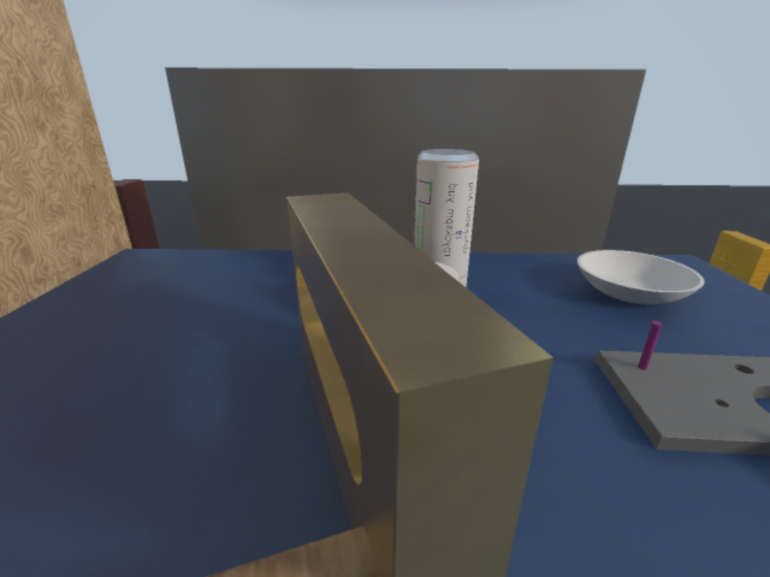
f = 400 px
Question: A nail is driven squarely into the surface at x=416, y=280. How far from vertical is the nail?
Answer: 0°.

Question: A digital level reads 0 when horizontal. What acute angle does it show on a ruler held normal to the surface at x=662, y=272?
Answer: 41°.

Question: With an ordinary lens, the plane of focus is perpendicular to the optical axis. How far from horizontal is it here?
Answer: 65°.

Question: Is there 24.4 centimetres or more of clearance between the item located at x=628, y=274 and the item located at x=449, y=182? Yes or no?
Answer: No.

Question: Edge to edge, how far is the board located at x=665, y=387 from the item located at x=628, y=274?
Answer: 7.1 centimetres.

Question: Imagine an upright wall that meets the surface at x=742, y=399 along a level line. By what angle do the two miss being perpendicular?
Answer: 0°.

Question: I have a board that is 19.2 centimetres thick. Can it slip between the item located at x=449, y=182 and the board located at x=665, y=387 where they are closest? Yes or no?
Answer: No.

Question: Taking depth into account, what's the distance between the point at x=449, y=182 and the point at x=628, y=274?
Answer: 23.9 centimetres.

